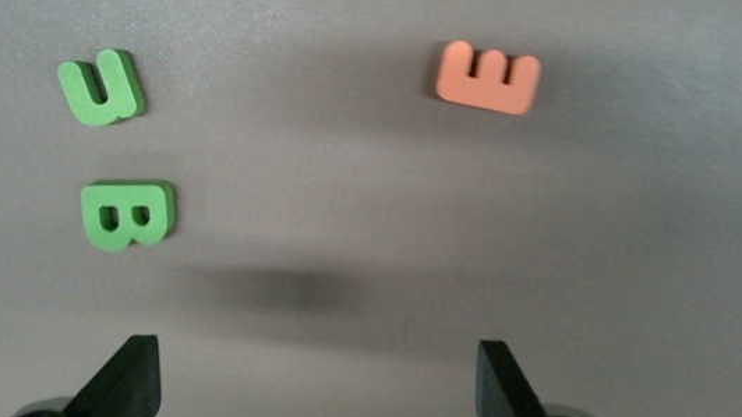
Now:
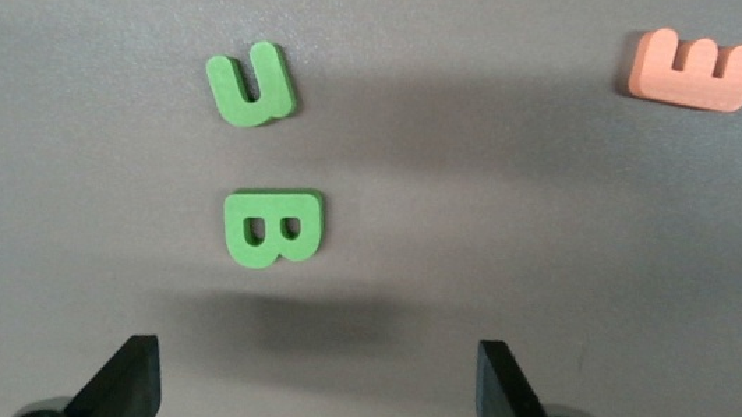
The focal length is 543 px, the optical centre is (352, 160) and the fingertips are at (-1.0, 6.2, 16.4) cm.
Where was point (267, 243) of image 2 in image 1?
[120, 229]
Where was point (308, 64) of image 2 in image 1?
[154, 69]
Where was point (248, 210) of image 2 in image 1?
[102, 200]
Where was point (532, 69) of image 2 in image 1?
[353, 72]
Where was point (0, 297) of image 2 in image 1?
out of view
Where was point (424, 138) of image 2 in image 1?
[259, 135]
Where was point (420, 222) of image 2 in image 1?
[259, 209]
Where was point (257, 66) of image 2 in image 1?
[103, 71]
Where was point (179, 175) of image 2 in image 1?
[40, 168]
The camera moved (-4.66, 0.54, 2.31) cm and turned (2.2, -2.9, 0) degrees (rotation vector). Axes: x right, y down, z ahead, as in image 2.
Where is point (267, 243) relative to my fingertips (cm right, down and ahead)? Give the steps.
In image 1: (120, 229)
Lens distortion: small
Corrected for the turn = (120, 229) rotated by (-2.2, 2.9, 0) degrees = (151, 249)
Disparity in x = 151 - 267 = -116 px
Pixels from centre = 151 - 352 = -201 px
Depth = (focal length * move right - pixels from centre * move ahead) / disparity = (543 * (-4.66) - (-201) * 2.31) / (-116) = (-2530.38 - (-464.31)) / (-116) = -2066.07 / (-116) = 17.8 cm
Right of the camera = (x - centre x) * depth / focal length = (267 - 352) * 17.8 / 543 = -2.8 cm
Down from the camera = (y - centre y) * depth / focal length = (243 - 160) * 17.8 / 543 = 2.7 cm
Offset = (right, down, depth) - fingertips = (-2.8, 2.7, 17.8) - (-1.0, 6.2, 16.4) = (-1.8, -3.5, 1.4) cm
Between the fingers? no
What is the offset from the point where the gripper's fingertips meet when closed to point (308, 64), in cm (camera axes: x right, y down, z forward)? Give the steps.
In image 1: (154, 69)
Lens distortion: small
Corrected for the turn = (154, 69) rotated by (-2.2, 2.9, 0) degrees = (186, 92)
Disparity in x = 186 - 308 = -122 px
Pixels from centre = 186 - 352 = -166 px
Depth = (focal length * move right - pixels from centre * move ahead) / disparity = (543 * (-4.66) - (-166) * 2.31) / (-122) = (-2530.38 - (-383.46)) / (-122) = -2146.92 / (-122) = 17.6 cm
Right of the camera = (x - centre x) * depth / focal length = (308 - 352) * 17.6 / 543 = -1.4 cm
Down from the camera = (y - centre y) * depth / focal length = (64 - 160) * 17.6 / 543 = -3.1 cm
Offset = (right, down, depth) - fingertips = (-1.4, -3.1, 17.6) - (-1.0, 6.2, 16.4) = (-0.4, -9.3, 1.2) cm
Between the fingers? no
